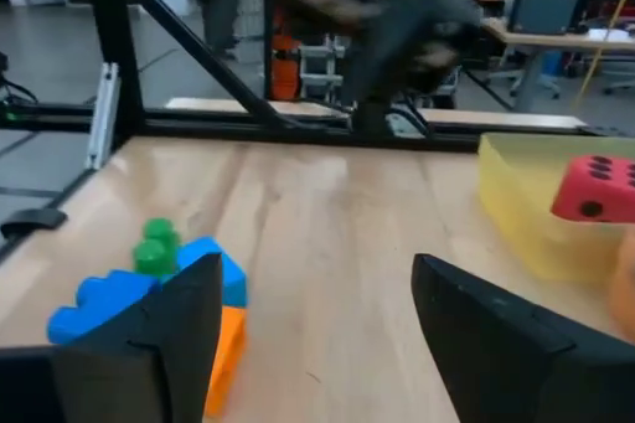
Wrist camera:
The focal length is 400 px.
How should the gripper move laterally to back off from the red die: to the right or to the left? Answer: left
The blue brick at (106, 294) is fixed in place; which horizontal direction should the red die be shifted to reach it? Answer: left
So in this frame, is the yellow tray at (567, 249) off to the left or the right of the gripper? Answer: right
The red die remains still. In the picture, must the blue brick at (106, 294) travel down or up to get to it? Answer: up
